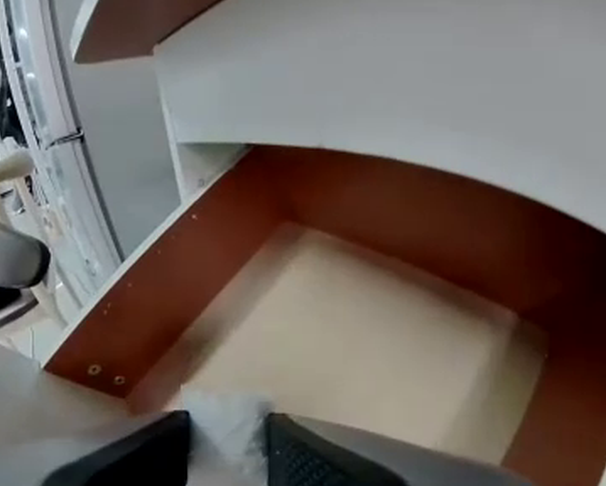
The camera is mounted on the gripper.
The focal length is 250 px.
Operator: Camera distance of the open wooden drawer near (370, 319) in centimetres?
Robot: 20.7cm.
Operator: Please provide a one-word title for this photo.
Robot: Drawer
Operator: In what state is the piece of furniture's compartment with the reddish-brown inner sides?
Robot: It is pulled open.
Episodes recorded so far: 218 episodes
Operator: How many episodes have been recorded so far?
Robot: 218 episodes
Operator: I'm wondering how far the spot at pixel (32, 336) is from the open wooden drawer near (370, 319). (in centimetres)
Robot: 119.5cm.
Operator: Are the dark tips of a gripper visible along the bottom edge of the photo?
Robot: Yes, they are visible.
